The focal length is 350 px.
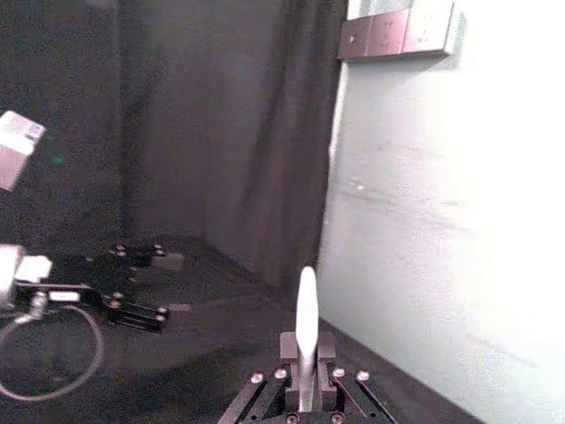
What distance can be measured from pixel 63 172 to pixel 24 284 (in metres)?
0.478

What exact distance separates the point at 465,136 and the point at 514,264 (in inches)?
10.05

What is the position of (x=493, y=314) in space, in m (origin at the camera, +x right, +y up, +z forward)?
(0.400, -0.194, 0.654)

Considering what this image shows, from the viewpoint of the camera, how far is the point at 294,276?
3.148ft

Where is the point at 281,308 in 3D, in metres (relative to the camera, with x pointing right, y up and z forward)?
(-0.001, -0.159, 0.575)

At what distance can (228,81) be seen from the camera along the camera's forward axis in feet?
2.637

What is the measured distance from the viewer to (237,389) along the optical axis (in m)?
0.381

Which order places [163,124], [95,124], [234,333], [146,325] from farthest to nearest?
[163,124], [95,124], [234,333], [146,325]

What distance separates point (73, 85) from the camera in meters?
0.664

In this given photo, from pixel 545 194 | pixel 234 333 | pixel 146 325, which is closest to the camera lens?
pixel 146 325

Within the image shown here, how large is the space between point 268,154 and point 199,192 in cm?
20.1

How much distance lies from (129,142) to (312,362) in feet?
2.423

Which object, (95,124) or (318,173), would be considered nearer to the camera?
(95,124)

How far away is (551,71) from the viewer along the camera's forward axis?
56.7cm

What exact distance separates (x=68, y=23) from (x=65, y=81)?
0.336 ft

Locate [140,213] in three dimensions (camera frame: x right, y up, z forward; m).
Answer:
(-0.337, -0.001, 0.827)

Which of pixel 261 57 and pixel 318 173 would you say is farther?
pixel 318 173

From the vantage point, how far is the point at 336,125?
90.4 centimetres

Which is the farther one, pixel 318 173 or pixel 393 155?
pixel 318 173

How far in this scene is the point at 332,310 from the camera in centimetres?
95.3

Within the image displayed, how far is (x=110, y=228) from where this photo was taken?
0.795 metres

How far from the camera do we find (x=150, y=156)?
79.2cm

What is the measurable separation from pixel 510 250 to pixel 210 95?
69.4cm
